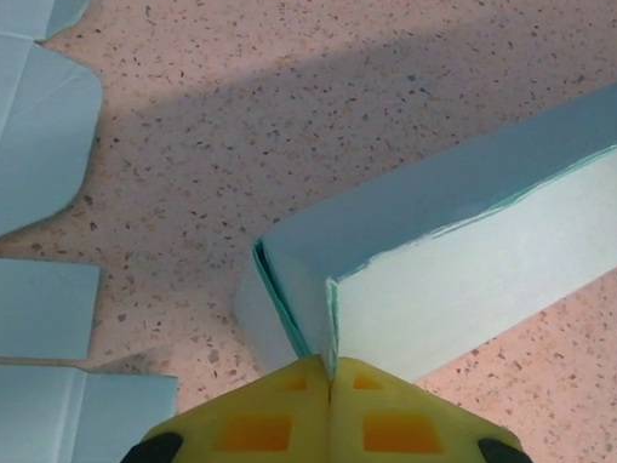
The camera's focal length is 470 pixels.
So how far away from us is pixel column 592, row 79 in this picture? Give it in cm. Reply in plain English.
Judging by eye, pixel column 592, row 79 is 27.2 cm from the camera.

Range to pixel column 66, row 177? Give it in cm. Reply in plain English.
Pixel column 66, row 177 is at a depth of 19.0 cm.

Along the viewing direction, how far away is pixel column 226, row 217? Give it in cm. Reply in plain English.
Seen from the camera, pixel column 226, row 217 lies at a depth of 20.8 cm.

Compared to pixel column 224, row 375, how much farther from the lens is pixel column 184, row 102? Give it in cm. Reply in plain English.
With pixel column 224, row 375 set to zero depth, pixel column 184, row 102 sits at 3.2 cm.

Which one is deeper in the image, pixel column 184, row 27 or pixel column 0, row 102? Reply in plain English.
Comparing pixel column 184, row 27 and pixel column 0, row 102, the more distant object is pixel column 184, row 27.

